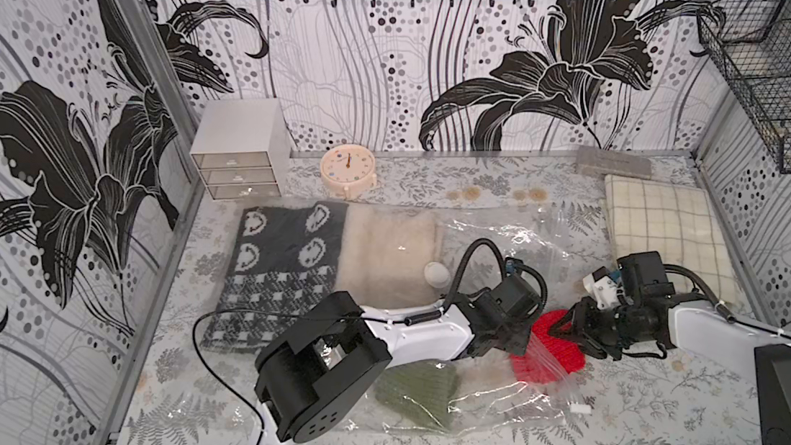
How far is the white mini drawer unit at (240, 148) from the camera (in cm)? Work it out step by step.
Opposite edges: (238, 99), (242, 198)
Actual span ~ 21.5 cm
Span in pixels = sqrt((242 - 238)**2 + (198 - 99)**2) = 99 px
Focal length ~ 530 px
Depth = focal length * actual span / span in pixels = 530 * 21.5 / 99 = 115.1 cm
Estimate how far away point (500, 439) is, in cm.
83.2
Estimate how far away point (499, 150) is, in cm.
126.9
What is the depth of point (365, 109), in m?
1.183
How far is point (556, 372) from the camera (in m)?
0.820
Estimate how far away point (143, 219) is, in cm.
102.1
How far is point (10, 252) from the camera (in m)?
0.705
